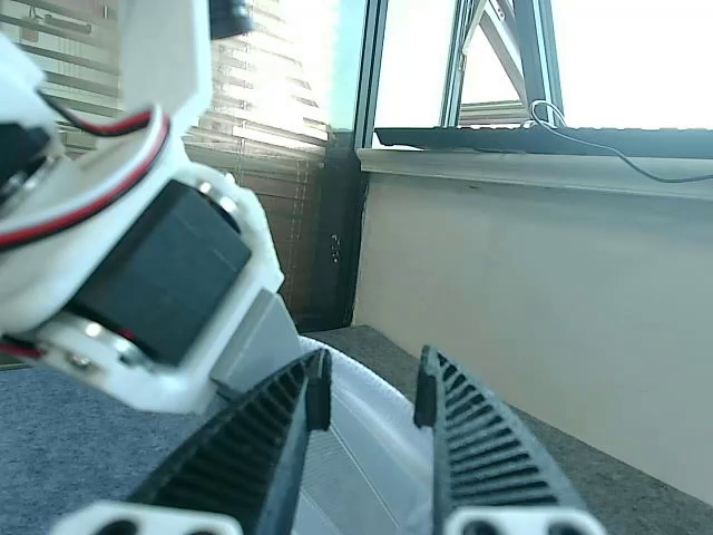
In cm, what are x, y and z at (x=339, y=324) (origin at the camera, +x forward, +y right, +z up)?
(77.0, -4.6, -8.7)

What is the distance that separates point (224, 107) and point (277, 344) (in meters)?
0.577

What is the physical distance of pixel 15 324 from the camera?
93mm

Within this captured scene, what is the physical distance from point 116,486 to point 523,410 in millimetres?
390

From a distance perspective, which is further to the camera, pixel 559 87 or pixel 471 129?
pixel 559 87

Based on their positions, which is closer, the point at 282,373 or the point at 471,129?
the point at 282,373

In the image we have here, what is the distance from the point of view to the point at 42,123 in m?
0.097

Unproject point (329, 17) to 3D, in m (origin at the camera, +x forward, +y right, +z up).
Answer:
(0.697, -0.055, 0.347)

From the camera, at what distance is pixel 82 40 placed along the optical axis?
1.759ft

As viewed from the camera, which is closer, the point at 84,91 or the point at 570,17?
the point at 84,91

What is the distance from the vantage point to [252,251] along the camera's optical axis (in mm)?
123

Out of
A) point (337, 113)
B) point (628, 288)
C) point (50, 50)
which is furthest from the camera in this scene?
point (337, 113)

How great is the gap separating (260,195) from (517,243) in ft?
1.152

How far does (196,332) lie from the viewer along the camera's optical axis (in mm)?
116

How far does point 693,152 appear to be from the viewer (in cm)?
38.0

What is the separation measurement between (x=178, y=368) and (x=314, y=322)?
2.135ft

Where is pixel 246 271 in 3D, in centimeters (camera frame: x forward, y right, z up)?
(12.3, -3.0, -0.1)

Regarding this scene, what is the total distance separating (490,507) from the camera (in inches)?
3.12

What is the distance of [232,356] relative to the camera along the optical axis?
0.401 ft

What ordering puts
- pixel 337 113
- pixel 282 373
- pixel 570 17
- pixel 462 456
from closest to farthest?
pixel 462 456
pixel 282 373
pixel 337 113
pixel 570 17

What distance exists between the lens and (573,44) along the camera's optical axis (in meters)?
0.849

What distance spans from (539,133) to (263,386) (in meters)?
0.426

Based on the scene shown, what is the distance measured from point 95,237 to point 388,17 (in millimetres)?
722
